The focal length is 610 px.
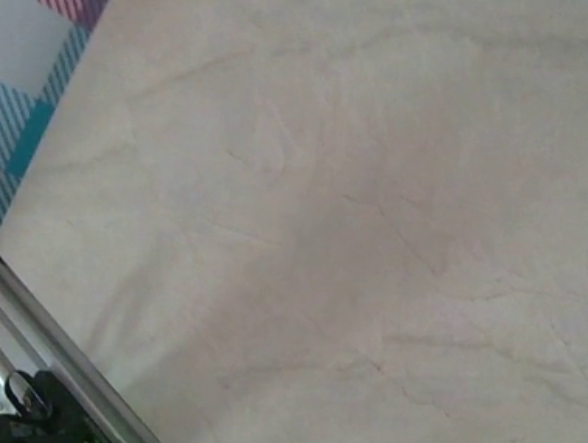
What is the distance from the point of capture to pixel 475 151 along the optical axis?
366 mm

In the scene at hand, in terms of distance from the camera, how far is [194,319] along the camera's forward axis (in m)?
0.455

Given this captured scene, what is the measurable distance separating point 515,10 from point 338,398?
258 mm

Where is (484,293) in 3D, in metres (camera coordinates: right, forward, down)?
(0.109, 0.343, 0.041)

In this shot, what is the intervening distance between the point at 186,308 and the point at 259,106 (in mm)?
162

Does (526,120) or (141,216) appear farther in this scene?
(141,216)

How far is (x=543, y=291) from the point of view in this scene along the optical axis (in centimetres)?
32.6

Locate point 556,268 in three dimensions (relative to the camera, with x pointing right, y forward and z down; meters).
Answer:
(0.141, 0.326, 0.025)

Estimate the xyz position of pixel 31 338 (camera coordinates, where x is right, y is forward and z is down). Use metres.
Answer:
(-0.243, 0.557, 0.108)

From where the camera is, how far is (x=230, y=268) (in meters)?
0.448

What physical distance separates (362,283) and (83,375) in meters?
0.270

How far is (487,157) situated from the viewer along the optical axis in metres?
0.361

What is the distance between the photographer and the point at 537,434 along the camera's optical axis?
0.310m

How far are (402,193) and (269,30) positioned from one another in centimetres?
17.9

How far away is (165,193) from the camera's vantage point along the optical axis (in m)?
0.502

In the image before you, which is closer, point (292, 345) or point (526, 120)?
point (526, 120)

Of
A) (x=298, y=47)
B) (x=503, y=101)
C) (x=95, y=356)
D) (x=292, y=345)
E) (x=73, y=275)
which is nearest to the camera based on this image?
(x=503, y=101)

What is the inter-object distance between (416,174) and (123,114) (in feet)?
0.953

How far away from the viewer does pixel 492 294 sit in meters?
0.340

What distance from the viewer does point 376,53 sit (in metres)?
0.420

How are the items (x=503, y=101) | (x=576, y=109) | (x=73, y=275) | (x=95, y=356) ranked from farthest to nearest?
(x=73, y=275) > (x=95, y=356) > (x=503, y=101) > (x=576, y=109)

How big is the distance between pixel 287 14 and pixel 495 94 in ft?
0.588

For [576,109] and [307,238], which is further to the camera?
[307,238]
